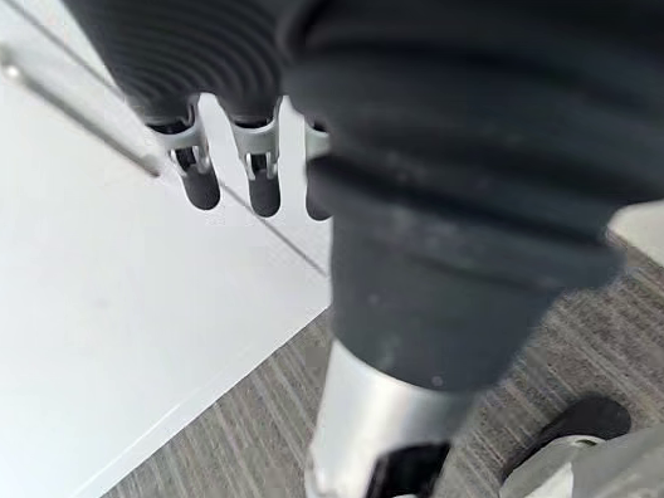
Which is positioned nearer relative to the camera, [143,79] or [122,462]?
[143,79]

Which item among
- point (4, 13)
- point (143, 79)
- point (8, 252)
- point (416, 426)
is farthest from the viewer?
point (8, 252)

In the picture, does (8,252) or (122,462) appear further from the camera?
(122,462)

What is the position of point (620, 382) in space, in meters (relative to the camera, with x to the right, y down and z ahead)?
(0.383, 0.178, 0.518)

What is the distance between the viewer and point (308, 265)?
58.5 centimetres

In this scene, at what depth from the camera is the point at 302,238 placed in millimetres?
534

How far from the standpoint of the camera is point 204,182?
0.555 feet

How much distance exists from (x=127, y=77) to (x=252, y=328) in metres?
0.56

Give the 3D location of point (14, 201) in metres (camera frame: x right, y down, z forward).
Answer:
(-0.220, -0.033, 0.255)

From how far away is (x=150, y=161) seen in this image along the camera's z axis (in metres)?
0.30

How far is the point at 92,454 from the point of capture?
2.035 feet

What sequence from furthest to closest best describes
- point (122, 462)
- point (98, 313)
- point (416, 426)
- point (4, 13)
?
point (122, 462) > point (98, 313) > point (4, 13) > point (416, 426)

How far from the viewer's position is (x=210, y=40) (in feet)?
0.24

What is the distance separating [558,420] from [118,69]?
24.70 inches

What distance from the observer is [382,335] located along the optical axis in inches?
2.74

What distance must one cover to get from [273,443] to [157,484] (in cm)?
26.7

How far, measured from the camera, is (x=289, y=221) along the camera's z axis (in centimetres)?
49.4

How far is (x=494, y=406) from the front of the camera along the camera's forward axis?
565mm

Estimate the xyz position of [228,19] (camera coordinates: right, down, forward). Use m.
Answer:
(-0.018, -0.040, 0.067)

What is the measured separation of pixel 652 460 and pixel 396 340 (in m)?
0.23

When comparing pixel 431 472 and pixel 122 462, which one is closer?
pixel 431 472

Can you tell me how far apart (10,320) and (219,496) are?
0.53 m

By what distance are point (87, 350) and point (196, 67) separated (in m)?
0.44
